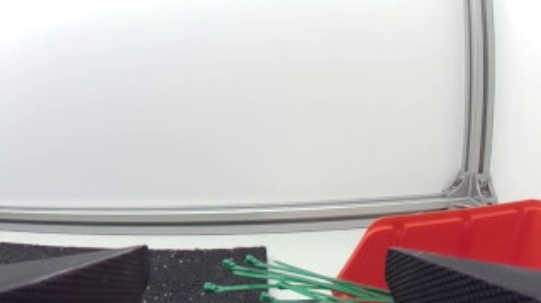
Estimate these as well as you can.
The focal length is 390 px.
### Now find how far the point at (540, 225) is from the point at (234, 65). Use m.
The vector from the point at (234, 65) to the point at (540, 225) has a length of 0.486 metres.

### Now find how far the point at (496, 246) is from the point at (341, 297). Use m.
The vector from the point at (341, 297) to the point at (496, 246) has a length of 0.168 metres.

### Now find how far the point at (333, 151) is from the point at (80, 269). Use m.
The vector from the point at (80, 269) to the point at (333, 151) has a length of 0.586 metres.

